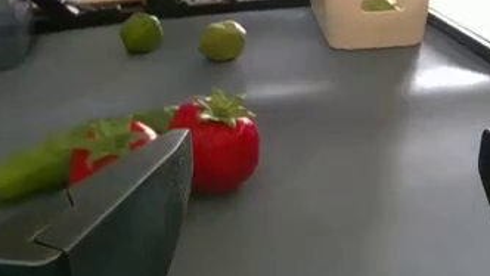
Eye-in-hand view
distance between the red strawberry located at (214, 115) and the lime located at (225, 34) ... 26.5 cm
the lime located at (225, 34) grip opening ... 5.0 cm
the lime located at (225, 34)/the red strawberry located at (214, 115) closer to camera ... the red strawberry
